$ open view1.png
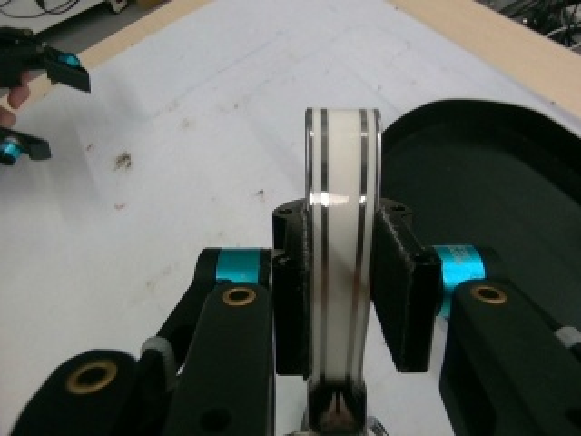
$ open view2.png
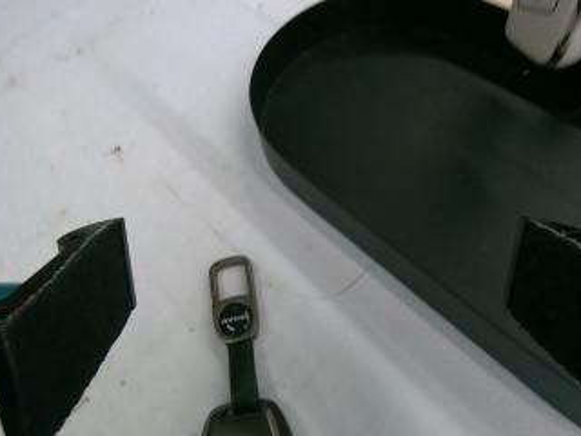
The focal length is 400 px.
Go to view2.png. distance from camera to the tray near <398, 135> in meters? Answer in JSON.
{"estimate_m": 0.226}
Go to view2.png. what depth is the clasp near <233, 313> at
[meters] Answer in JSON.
{"estimate_m": 0.180}
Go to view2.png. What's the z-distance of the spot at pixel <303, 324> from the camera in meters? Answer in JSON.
{"estimate_m": 0.183}
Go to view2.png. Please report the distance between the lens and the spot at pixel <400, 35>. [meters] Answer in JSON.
{"estimate_m": 0.264}
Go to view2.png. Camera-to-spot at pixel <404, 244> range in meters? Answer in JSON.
{"estimate_m": 0.195}
